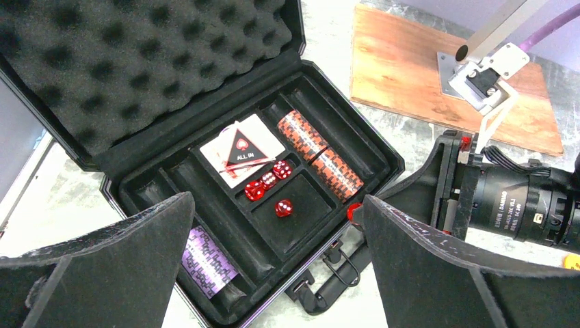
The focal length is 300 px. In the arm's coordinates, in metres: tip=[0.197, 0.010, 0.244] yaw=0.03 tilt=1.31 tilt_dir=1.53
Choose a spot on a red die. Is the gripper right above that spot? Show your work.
Red die: pixel (254, 190)
Spot straight below the gripper: (235, 253)
Gap right in the picture ≈ 0.016 m
Gap up in the picture ≈ 0.073 m
Picture right, in the arm's axes = (cos(yaw), sin(yaw)) = (cos(0.03), sin(0.03)) = (1.000, 0.030)
Picture up, in the arm's axes = (-sin(yaw), cos(yaw)) = (-0.030, 1.000)
Move = gap right × picture right + gap up × picture up = 0.016 × (1.000, 0.030) + 0.073 × (-0.030, 1.000) = (0.014, 0.073) m
Target = tip + move = (0.197, 0.010) + (0.014, 0.073) = (0.211, 0.083) m
Distance to move = √(0.014² + 0.073²) = 0.074 m
Lined up (within 0.02 m)? 0.074 ≥ 0.02, so no
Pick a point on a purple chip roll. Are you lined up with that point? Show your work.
Purple chip roll: pixel (210, 269)
Spot straight below the gripper: (235, 253)
Gap right in the picture ≈ -0.027 m
Gap up in the picture ≈ -0.021 m
Picture right, in the arm's axes = (cos(yaw), sin(yaw)) = (cos(0.03), sin(0.03)) = (1.000, 0.030)
Picture up, in the arm's axes = (-sin(yaw), cos(yaw)) = (-0.030, 1.000)
Move = gap right × picture right + gap up × picture up = -0.027 × (1.000, 0.030) + (-0.021) × (-0.030, 1.000) = (-0.026, -0.022) m
Target = tip + move = (0.197, 0.010) + (-0.026, -0.022) = (0.171, -0.012) m
Distance to move = √((-0.026)² + (-0.022)²) = 0.034 m
Lined up (within 0.02 m)? 0.034 ≥ 0.02, so no
